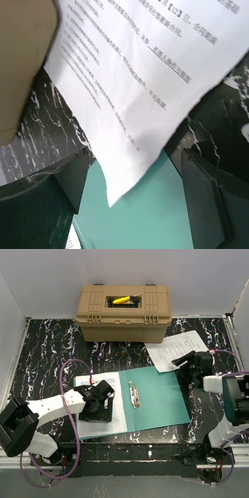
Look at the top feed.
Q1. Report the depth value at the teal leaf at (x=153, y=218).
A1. About 7.6 inches.

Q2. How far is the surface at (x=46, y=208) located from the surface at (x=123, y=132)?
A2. About 4.7 inches.

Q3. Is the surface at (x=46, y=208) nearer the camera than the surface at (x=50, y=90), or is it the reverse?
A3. The surface at (x=46, y=208).

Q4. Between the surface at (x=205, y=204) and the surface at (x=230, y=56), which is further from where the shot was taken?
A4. The surface at (x=230, y=56).

